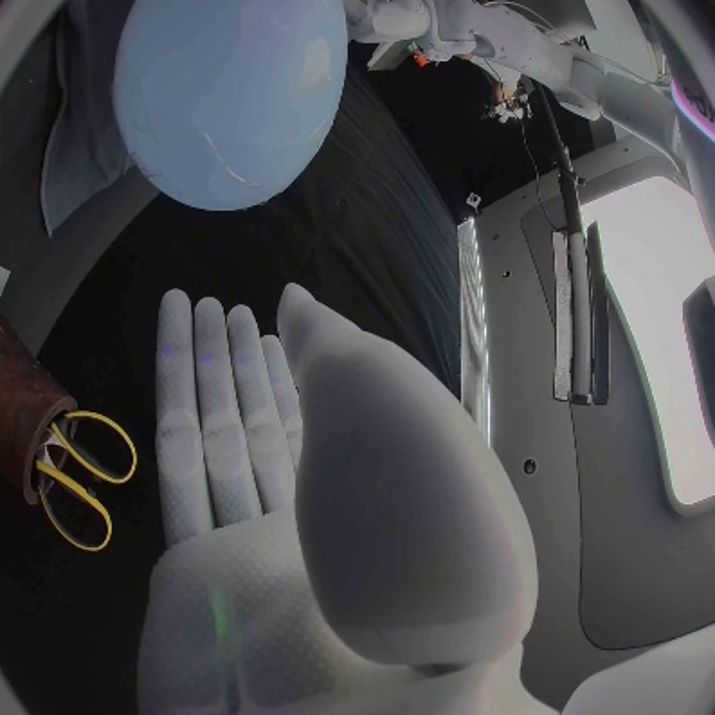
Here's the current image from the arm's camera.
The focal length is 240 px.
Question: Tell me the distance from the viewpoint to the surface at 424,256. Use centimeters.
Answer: 183.6

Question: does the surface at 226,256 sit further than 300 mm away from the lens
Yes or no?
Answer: Yes.

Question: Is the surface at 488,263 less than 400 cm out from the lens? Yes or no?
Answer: Yes.

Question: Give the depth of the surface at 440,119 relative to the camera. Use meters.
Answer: 2.271

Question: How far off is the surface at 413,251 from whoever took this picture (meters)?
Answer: 1.703

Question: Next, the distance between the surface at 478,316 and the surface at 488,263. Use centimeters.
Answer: 56.0

